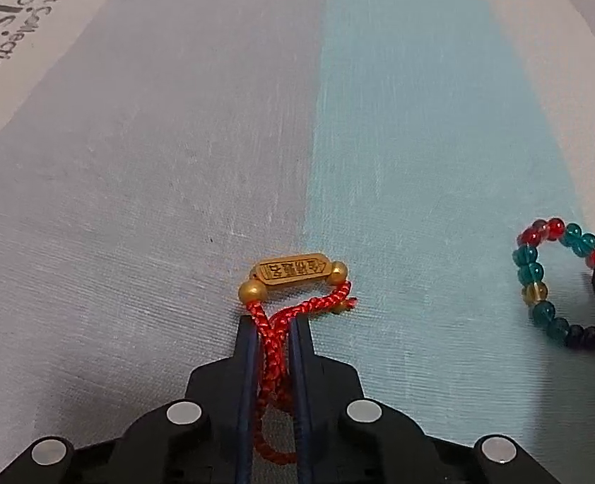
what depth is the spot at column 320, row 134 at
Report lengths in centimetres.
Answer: Around 19.7 centimetres
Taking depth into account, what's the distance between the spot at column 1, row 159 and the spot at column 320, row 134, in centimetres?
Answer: Around 15.1 centimetres
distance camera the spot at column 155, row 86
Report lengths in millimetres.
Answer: Around 202 millimetres
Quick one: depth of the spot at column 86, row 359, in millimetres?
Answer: Around 129 millimetres
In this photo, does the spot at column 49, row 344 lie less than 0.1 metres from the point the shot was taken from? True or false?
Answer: False
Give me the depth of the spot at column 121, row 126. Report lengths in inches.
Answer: Around 7.3 inches
